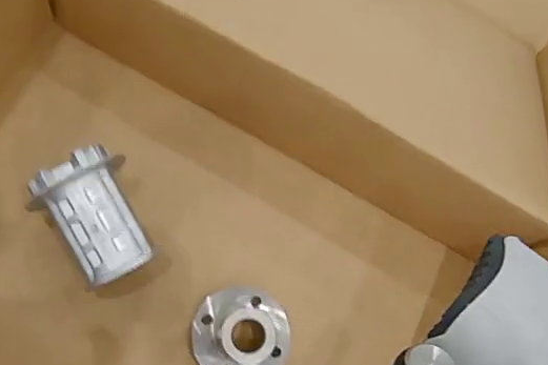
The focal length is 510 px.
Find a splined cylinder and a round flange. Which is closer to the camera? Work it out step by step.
Splined cylinder: pixel (94, 228), depth ≈ 24.5 cm
Round flange: pixel (243, 338), depth ≈ 27.8 cm
Compare the depths: 24.5 < 27.8
Closer: splined cylinder
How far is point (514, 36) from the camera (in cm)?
40.6
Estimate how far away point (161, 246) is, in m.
0.29
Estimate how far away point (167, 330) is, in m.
0.28
